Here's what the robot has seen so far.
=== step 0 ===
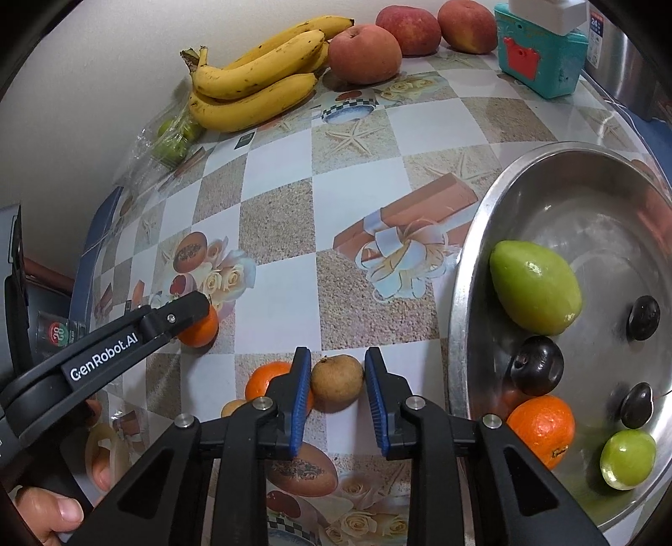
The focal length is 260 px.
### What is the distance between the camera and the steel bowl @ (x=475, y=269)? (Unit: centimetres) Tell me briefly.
Looks like 10 centimetres.

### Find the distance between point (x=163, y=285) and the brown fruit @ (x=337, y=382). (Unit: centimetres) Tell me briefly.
About 21 centimetres.

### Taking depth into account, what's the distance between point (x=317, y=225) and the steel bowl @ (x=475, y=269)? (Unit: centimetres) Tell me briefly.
11 centimetres

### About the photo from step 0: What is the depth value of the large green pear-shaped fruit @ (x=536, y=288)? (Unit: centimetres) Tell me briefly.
Approximately 9 centimetres.

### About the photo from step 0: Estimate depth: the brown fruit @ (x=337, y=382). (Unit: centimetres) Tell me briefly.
I'd say 12 centimetres.

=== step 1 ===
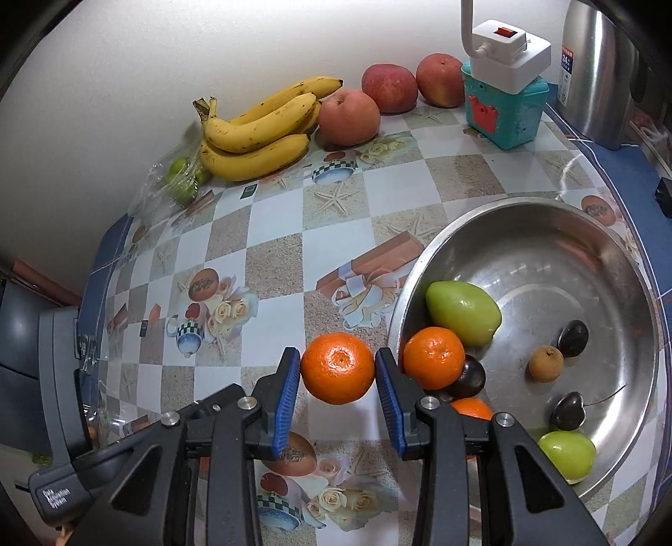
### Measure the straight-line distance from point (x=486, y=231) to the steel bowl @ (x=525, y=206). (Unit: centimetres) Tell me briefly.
Roughly 4 centimetres.

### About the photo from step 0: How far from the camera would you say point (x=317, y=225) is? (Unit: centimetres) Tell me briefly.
Depth: 17 centimetres.

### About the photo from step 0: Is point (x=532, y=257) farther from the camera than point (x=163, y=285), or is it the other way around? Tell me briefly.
That's point (x=163, y=285).

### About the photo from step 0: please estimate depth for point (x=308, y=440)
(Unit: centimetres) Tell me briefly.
Approximately 14 centimetres.

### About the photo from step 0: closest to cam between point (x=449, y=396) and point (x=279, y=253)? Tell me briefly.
Point (x=449, y=396) is closer to the camera.

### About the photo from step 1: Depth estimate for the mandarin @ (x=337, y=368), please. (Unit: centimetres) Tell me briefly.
I'd estimate 11 centimetres.

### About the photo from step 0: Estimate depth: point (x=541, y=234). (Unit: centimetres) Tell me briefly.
Estimated at 11 centimetres.

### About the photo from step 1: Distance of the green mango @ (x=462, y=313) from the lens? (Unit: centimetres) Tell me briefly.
14 centimetres from the camera.

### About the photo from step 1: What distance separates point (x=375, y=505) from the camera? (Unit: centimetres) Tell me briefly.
Looks like 14 centimetres.

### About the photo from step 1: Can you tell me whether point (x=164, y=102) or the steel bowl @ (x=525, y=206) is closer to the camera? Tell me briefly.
That's the steel bowl @ (x=525, y=206).

